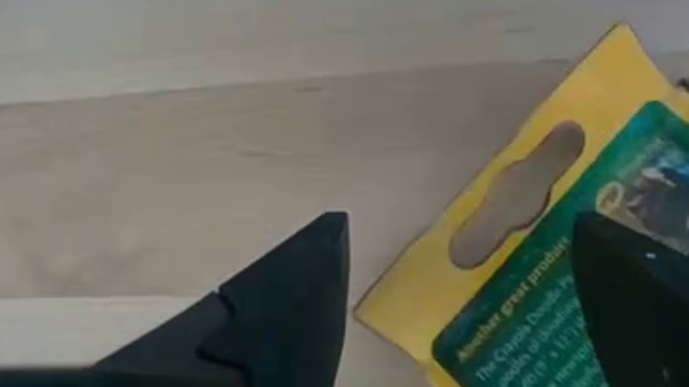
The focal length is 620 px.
Would a move to the left bring the gripper in line with the yellow packet? Return a boolean.
Answer: false
